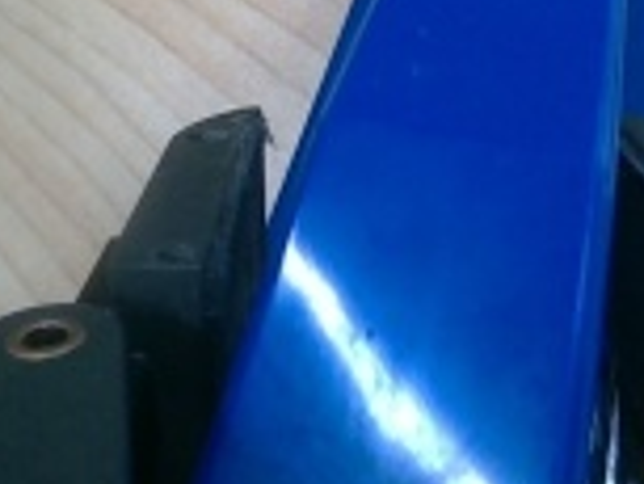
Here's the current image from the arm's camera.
please estimate depth for the blue stapler at (x=481, y=187)
Roughly is fine.
From the viewpoint of this photo, the blue stapler at (x=481, y=187) is 8 cm away.
how far away is the surface at (x=39, y=132) from the blue stapler at (x=481, y=187)
Roughly is fine.
The real-world distance between the blue stapler at (x=481, y=187) and the surface at (x=39, y=132) is approximately 9 cm.
How much is the distance from the surface at (x=481, y=56) to the surface at (x=452, y=481)? Roughly is fine.
Going straight from the surface at (x=481, y=56) to the surface at (x=452, y=481) covers 4 cm.
Which one's nearer, the surface at (x=574, y=23) or the surface at (x=397, y=376)?
The surface at (x=574, y=23) and the surface at (x=397, y=376) differ in depth, and the closer of them is the surface at (x=397, y=376).
In the actual world, the surface at (x=574, y=23) is how far from the surface at (x=153, y=435)? Roughly is fine.
A straight line from the surface at (x=574, y=23) to the surface at (x=153, y=435) would be 6 cm long.
